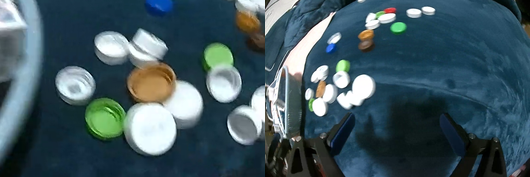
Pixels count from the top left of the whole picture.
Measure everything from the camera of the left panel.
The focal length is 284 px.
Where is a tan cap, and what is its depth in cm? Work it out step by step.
Position in the image: (151, 81)
Opposite edges: (127, 82), (175, 83)
Size in pixels = √((175 − 127)² + (83 − 82)²) = 48 px
True size ≈ 3.9 cm
Depth = focal length × true size / size in pixels = 284 × 3.9 / 48 = 23.1 cm
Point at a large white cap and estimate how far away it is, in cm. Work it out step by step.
Position in the image: (150, 128)
Opposite edges: (150, 103), (150, 155)
Size in pixels = 155 − 103 = 52 px
True size ≈ 3.9 cm
Depth = focal length × true size / size in pixels = 284 × 3.9 / 52 = 21.3 cm
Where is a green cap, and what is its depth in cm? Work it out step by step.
Position in the image: (105, 118)
Opposite edges: (102, 139), (107, 98)
Size in pixels = √((107 − 102)² + (139 − 98)²) = 41 px
True size ≈ 3.2 cm
Depth = focal length × true size / size in pixels = 284 × 3.2 / 41 = 22.2 cm
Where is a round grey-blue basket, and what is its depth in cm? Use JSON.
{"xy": [16, 107], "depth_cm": 14.3}
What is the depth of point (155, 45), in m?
0.24
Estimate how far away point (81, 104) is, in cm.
22.6
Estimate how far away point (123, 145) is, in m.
0.21
